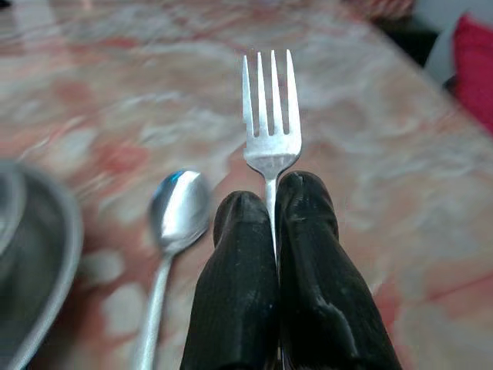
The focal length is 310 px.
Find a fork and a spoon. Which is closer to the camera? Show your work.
Fork: pixel (273, 153), depth ≈ 11.6 cm
Spoon: pixel (179, 210), depth ≈ 19.0 cm
Comparison: 11.6 < 19.0
Closer to the camera: fork
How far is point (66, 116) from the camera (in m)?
0.30
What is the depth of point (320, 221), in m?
0.07
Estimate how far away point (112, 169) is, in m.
0.24
